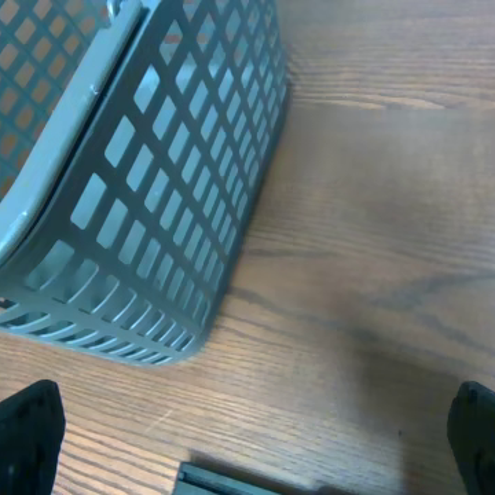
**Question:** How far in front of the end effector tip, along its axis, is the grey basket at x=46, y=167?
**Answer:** 4 inches

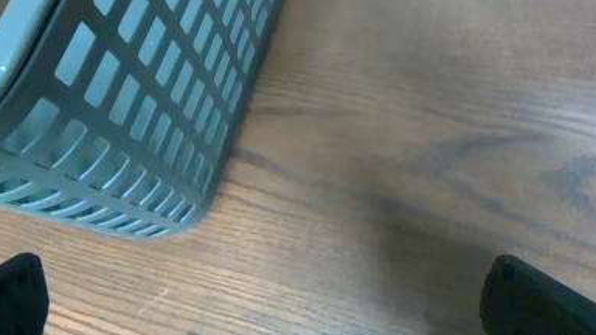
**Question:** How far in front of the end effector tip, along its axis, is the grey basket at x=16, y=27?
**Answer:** 3 inches

